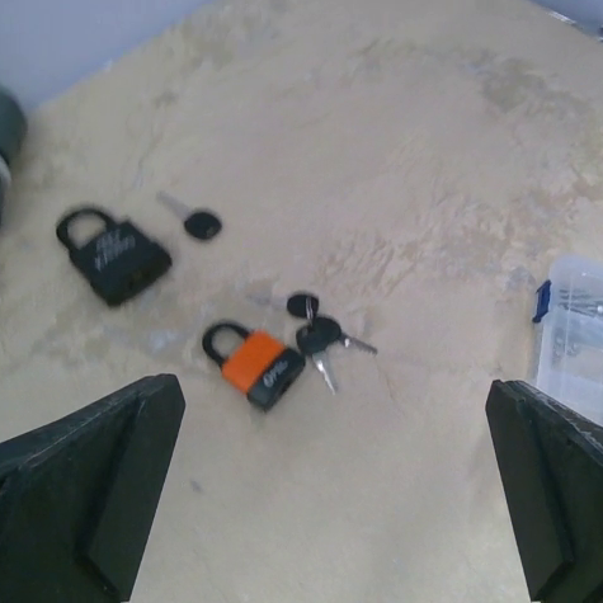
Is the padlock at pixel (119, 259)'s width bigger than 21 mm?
Yep
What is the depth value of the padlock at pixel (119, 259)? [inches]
15.3 in
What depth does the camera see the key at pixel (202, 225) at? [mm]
437 mm
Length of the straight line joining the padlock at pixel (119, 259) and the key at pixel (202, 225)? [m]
0.073 m
